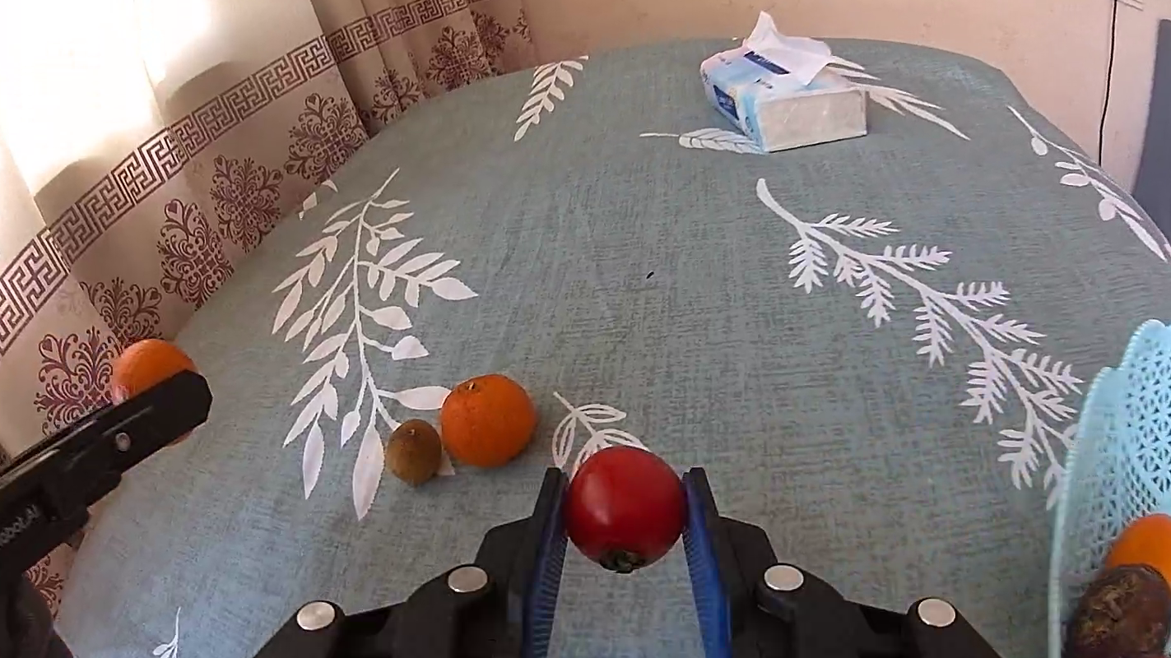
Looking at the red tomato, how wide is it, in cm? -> roughly 2.9 centimetres
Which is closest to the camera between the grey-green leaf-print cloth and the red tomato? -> the red tomato
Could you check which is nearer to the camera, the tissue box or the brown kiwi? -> the brown kiwi
